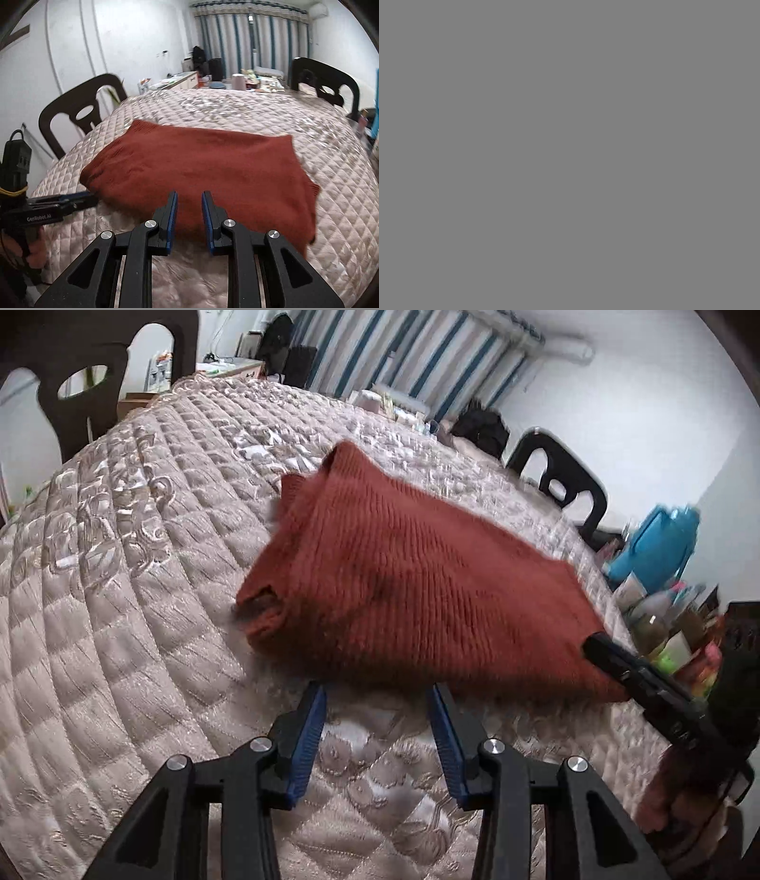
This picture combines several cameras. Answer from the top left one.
Input: the depth at the point at (237, 68)? Tell me briefly.
Output: Maybe 3.28 m.
Input: For the log: distance between the sweater seen at (201, 166) and the point at (159, 63)? Answer in a sentence.
Output: That's roughly 2.58 m.
Input: Check whether the sweater seen at (201, 166) lies at a greater depth than the point at (238, 91).
Output: No
Input: Along the viewing direction, how far away is the point at (93, 113)? Tell me briefly.
Output: Roughly 0.46 m from the viewpoint.
Input: Answer this for the image: the point at (238, 130) closer to the camera than the point at (219, 51)?
Output: Yes
Input: Could you check which is nearer to the camera, the point at (191, 74) or the point at (159, 63)? Answer in a sentence.
Output: Pretty sure it's the point at (159, 63).
Input: How far is the point at (93, 113) to the point at (237, 68)? Tell me briefly.
Output: Just about 4.01 m.
